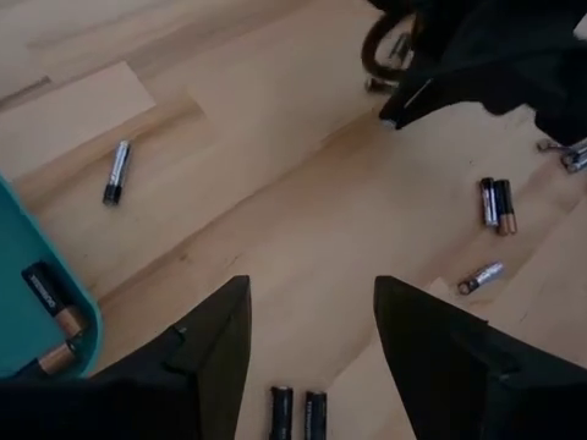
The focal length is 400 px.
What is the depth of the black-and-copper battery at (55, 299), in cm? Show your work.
Physical size: about 4.8 cm
Edge pixels: (31, 265), (80, 334)
Size in pixels = sqrt((80 - 31)^2 + (334 - 265)^2) = 85 px
Depth = focal length * physical size / size in pixels = 400 * 4.8 / 85 = 22.6 cm
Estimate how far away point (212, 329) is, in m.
0.073
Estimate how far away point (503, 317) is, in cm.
32.2
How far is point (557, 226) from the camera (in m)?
0.362
